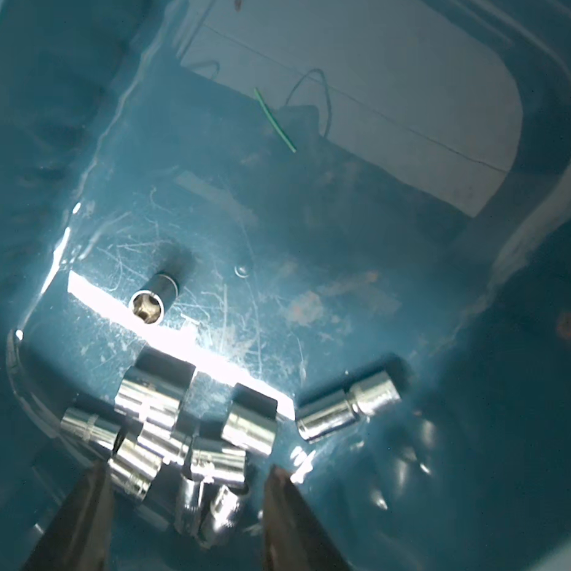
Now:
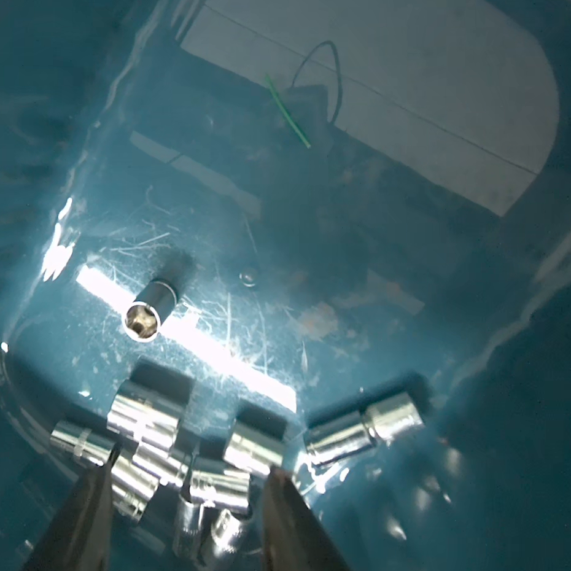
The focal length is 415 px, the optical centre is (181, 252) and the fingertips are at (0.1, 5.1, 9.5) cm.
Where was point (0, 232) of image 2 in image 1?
[18, 231]
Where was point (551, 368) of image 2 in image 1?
[507, 342]
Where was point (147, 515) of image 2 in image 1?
[151, 494]
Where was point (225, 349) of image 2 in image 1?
[222, 336]
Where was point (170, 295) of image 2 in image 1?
[172, 287]
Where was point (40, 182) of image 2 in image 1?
[54, 184]
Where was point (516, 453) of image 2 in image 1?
[479, 418]
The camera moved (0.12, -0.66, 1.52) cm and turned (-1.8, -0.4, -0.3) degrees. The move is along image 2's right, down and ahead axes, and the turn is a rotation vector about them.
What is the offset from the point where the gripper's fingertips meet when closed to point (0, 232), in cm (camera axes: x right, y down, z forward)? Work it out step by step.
Same point in image 1: (18, 231)
Lens distortion: small
Without the rotation = (18, 231) rotated by (1.8, 0.4, 0.3) degrees = (21, 217)
Parallax in x = 21 - 0 = 21 px
Pixels from centre = 21 - 181 = -160 px
Depth = (focal length * move right - pixels from centre * move ahead) / parallax = (415 * 0.12 - (-160) * 1.52) / 21 = (49.8 - (-243.2)) / 21 = 293 / 21 = 14.0 cm
Right of the camera = (x - centre x) * depth / focal length = (0 - 181) * 14.0 / 415 = -6.1 cm
Down from the camera = (y - centre y) * depth / focal length = (232 - 252) * 14.0 / 415 = -0.7 cm
Offset = (right, down, depth) - fingertips = (-6.1, -0.7, 14.0) - (0.1, 5.1, 9.5) = (-6.2, -5.8, 4.5) cm
Between the fingers? no
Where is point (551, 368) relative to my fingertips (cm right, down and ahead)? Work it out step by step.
Same point in image 1: (507, 342)
Lens distortion: small
Without the rotation = (507, 342) rotated by (1.8, 0.4, 0.3) degrees = (509, 331)
Parallax in x = 509 - 551 = -42 px
Pixels from centre = 509 - 181 = 328 px
Depth = (focal length * move right - pixels from centre * move ahead) / parallax = (415 * 0.12 - 328 * 1.52) / (-42) = (49.8 - 498.56) / (-42) = -448.76 / (-42) = 10.7 cm
Right of the camera ≈ 9.6 cm
Down from the camera ≈ 2.8 cm
Offset = (right, down, depth) - fingertips = (9.6, 2.8, 10.7) - (0.1, 5.1, 9.5) = (9.5, -2.3, 1.2) cm
Between the fingers? no
